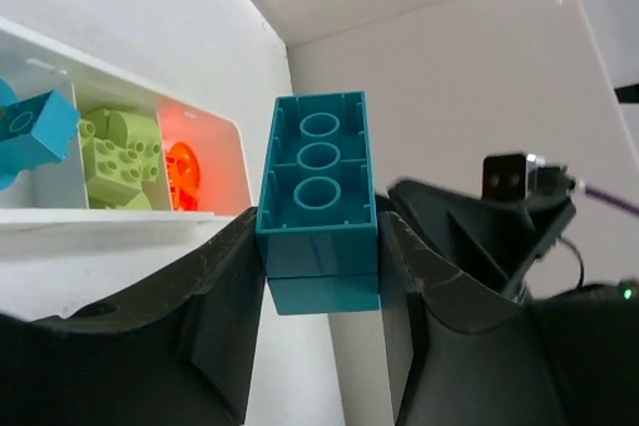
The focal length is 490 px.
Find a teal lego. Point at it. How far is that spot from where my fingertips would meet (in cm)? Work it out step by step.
Where the fingertips would meet: at (328, 219), depth ≈ 14.9 cm
Teal lego: at (35, 128), depth ≈ 22.5 cm
Ahead = object depth − fingertip depth = 22.5 − 14.9 = 7.6 cm
Right of the fingertips ≈ -13.9 cm
Down from the fingertips ≈ -3.4 cm
Distance = √(ahead² + right² + down²) = √(7.6² + (-13.9)² + (-3.4)²) = 16.2 cm
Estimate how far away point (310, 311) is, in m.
0.15
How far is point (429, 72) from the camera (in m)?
0.90
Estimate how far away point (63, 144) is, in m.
0.24
